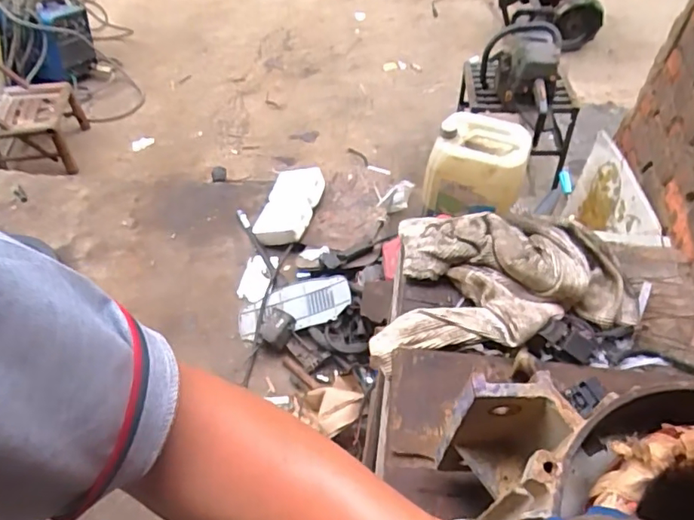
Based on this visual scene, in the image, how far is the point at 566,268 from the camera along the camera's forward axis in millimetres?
633

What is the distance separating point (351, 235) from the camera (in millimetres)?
1771

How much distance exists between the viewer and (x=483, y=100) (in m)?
1.852

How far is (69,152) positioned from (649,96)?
2172mm

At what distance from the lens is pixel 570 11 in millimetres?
2453

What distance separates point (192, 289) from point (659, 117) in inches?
55.35

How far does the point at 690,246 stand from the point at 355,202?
3.350ft

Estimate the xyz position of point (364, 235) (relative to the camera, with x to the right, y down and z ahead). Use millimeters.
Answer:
(58, -80, 1756)

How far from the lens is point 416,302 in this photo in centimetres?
68.2

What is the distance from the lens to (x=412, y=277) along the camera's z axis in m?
0.693

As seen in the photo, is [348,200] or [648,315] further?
[348,200]

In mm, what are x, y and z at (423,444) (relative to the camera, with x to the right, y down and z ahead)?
(81, 196, 568)

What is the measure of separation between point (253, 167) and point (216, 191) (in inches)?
11.83

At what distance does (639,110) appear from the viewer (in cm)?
141.5

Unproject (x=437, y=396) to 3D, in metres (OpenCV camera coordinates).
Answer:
(0.099, 0.149, 0.584)

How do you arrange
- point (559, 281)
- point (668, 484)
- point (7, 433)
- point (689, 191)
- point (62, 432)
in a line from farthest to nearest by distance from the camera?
point (689, 191) → point (559, 281) → point (668, 484) → point (62, 432) → point (7, 433)

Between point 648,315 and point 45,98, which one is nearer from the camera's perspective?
point 648,315

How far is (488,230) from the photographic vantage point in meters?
0.680

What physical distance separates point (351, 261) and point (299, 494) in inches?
53.98

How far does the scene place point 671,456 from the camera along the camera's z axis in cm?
32.9

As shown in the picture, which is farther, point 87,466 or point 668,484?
point 668,484

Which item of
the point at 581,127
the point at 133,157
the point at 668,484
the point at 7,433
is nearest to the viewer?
the point at 7,433

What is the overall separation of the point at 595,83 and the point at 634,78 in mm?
170
